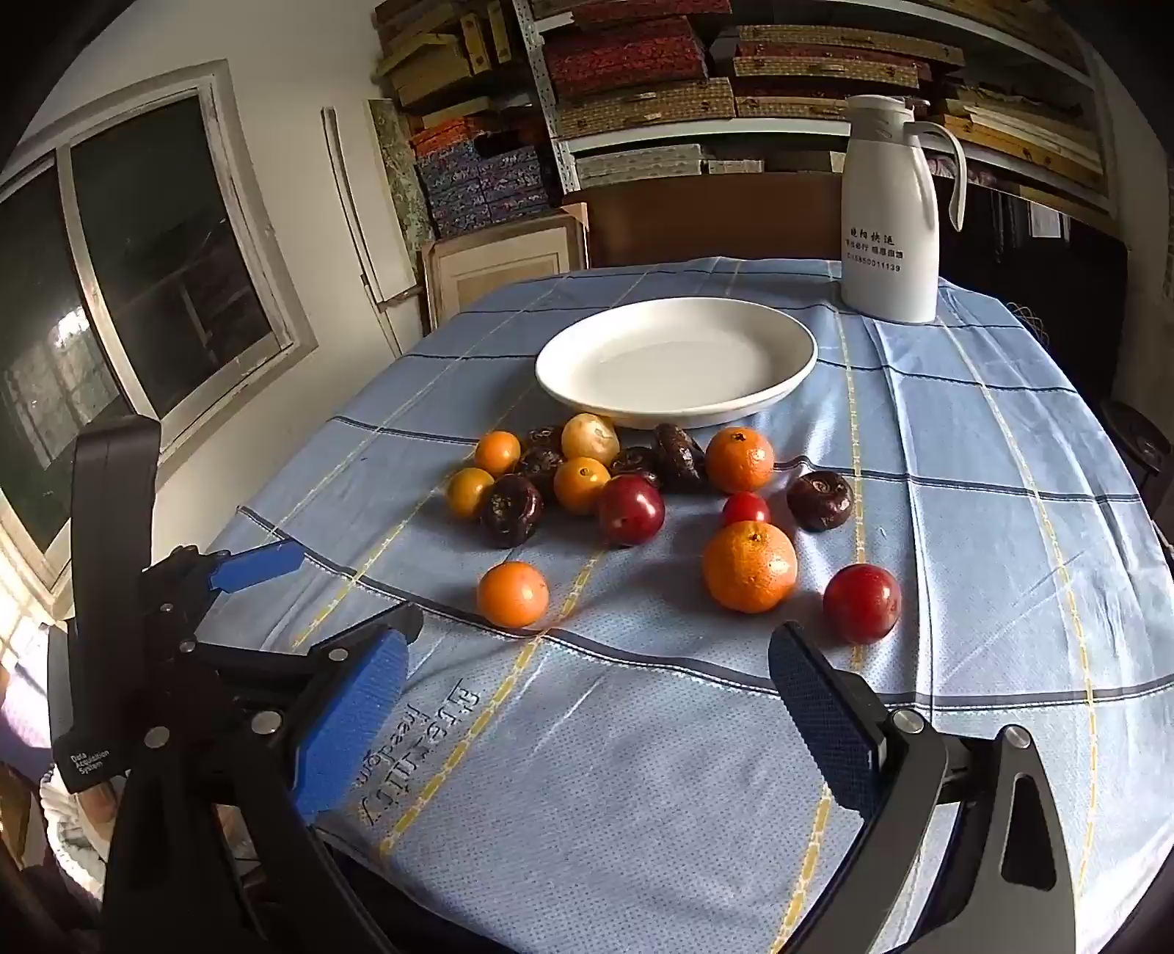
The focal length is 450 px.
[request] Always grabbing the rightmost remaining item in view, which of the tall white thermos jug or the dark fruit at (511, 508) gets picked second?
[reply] the dark fruit
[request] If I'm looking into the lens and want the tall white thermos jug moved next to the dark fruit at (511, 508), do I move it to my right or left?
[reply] right
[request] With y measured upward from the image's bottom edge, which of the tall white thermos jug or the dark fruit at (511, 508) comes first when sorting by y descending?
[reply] the tall white thermos jug
